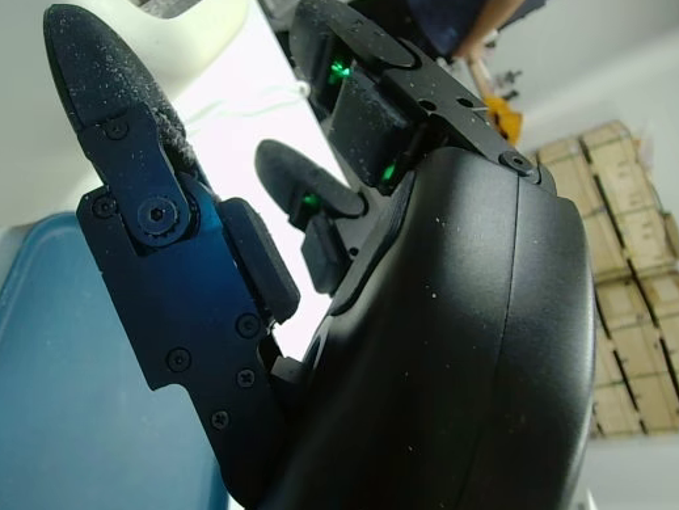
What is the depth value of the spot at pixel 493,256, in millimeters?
66
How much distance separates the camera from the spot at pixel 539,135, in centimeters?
330.1
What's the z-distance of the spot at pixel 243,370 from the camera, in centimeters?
7.3
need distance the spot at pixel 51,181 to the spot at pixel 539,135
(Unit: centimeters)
371.0
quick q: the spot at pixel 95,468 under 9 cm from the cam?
Nope.
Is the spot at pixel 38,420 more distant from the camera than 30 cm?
Nope.
